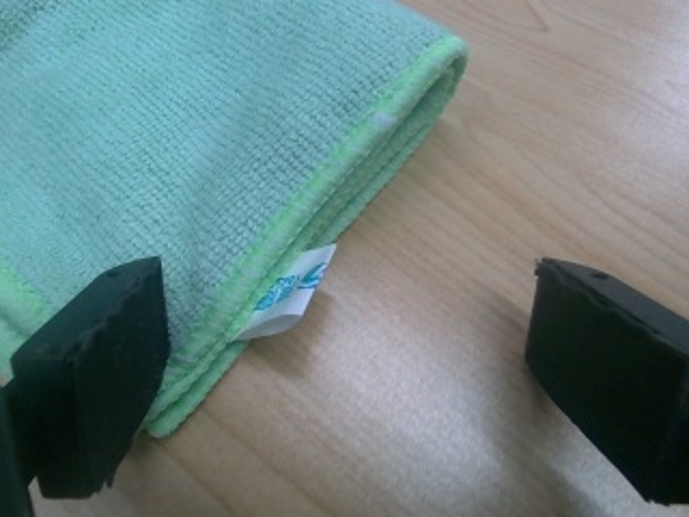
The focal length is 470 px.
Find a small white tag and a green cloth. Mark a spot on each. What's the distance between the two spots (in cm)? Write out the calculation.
Small white tag: pixel (280, 306), depth ~ 8.4 cm
Green cloth: pixel (188, 132), depth ~ 10.0 cm
Gap in the image plane ~ 4.1 cm
Depth gap = 10.0 - 8.4 = 1.6 cm
Total distance = sqrt(gap in the image plane**2 + depth gap**2) = sqrt(4.1**2 + 1.6**2) = 4.4 cm
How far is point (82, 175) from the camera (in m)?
0.10
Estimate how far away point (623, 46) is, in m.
0.14
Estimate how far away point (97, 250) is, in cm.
9.6
